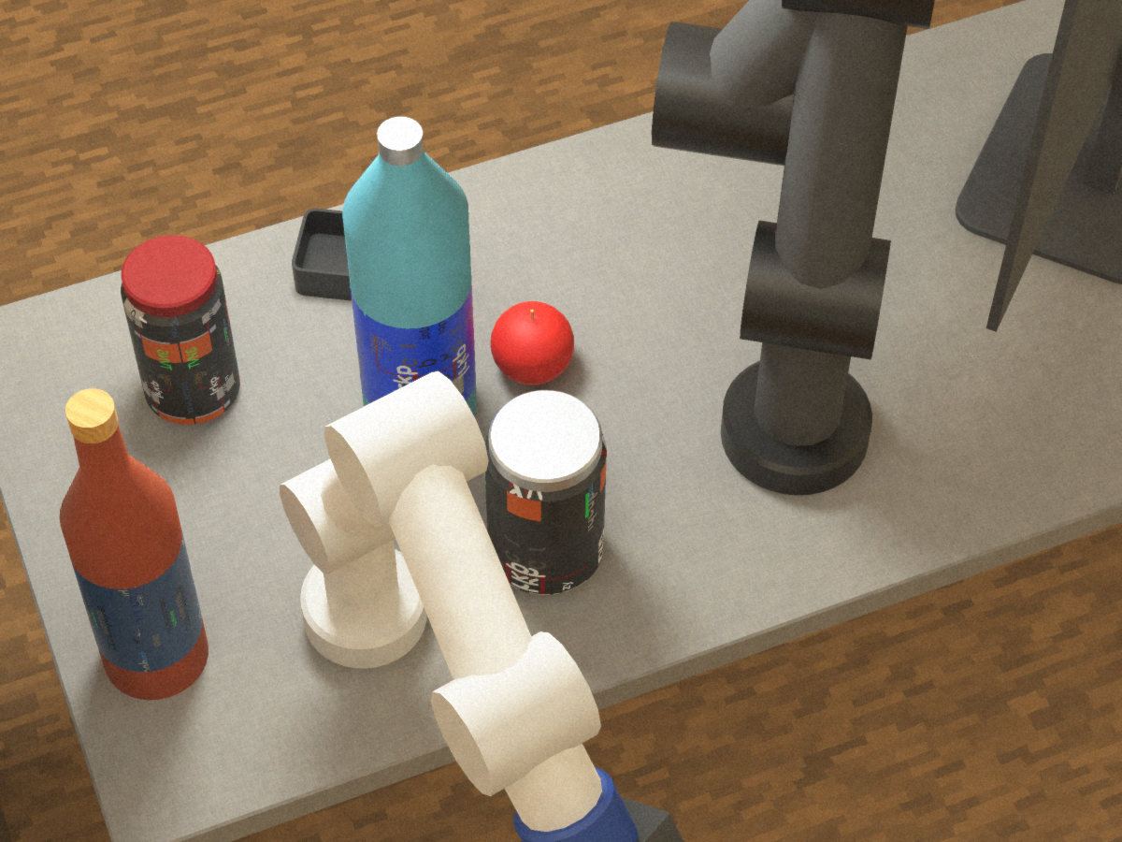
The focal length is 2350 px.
| camera range to the bottle at pixel (409, 268) | 1.6 m |
| estimated 3D distance, the point at (855, 747) to the jar at pixel (546, 491) | 0.8 m |
| range the point at (323, 227) to the point at (1060, 652) | 0.9 m |
| the point at (889, 757) depth (from camera) | 2.3 m |
| greater camera distance (the jar at pixel (546, 491), the point at (115, 266)) | the point at (115, 266) |
| the point at (323, 227) observed depth | 1.9 m |
